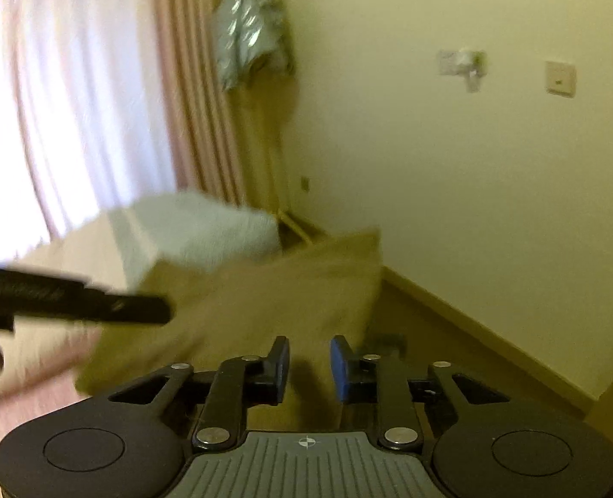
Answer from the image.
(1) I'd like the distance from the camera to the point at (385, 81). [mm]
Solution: 1124
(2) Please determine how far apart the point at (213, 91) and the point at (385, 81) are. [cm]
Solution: 93.1
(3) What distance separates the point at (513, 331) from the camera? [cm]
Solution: 102.9
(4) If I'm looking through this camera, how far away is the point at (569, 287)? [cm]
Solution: 78.8
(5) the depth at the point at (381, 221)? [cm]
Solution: 148.3
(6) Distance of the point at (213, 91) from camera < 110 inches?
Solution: yes
